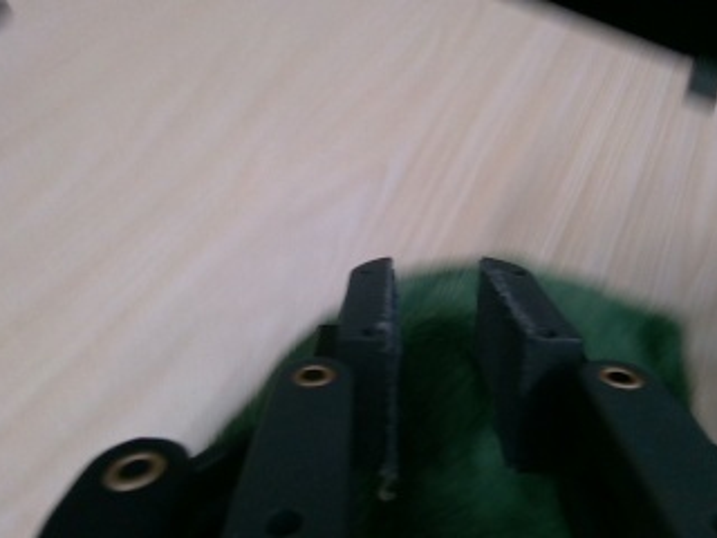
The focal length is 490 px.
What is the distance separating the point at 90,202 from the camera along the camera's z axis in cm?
24.6

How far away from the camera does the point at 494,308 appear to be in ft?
0.303

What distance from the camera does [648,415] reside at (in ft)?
0.199

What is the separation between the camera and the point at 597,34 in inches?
13.97

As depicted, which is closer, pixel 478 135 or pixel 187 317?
pixel 187 317

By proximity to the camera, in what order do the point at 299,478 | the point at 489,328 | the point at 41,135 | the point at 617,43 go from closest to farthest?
the point at 299,478 → the point at 489,328 → the point at 41,135 → the point at 617,43

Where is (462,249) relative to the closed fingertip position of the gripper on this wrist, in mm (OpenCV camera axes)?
(35, -17, 131)

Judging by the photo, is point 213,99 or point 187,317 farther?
point 213,99

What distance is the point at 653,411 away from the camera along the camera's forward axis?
0.062m

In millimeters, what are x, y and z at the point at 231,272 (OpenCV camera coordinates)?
(-58, 2, 229)

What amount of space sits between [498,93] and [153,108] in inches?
8.28

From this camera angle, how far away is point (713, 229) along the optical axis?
0.852 ft

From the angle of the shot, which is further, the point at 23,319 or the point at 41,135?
the point at 41,135

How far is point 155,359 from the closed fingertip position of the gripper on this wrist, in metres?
0.140

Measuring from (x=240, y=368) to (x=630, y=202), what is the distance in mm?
228

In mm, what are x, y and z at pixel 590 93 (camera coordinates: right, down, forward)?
(157, -119, 317)

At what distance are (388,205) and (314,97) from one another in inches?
3.61

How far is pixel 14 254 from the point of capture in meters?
0.228

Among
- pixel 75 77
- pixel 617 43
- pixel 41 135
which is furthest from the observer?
pixel 617 43

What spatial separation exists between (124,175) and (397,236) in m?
0.143

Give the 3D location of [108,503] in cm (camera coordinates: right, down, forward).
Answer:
(-2.8, 2.6, 5.6)

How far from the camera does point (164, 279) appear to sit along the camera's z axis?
22.5cm

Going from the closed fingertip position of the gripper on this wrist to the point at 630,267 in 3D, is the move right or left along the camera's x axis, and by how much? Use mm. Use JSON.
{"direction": "right", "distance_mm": 124}

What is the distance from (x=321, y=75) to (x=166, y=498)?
11.54 inches

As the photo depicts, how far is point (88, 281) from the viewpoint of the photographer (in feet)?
0.731

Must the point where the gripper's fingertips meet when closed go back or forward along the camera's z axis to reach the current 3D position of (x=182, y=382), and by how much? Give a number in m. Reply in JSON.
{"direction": "forward", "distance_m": 0.088}

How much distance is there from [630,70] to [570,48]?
4.6cm
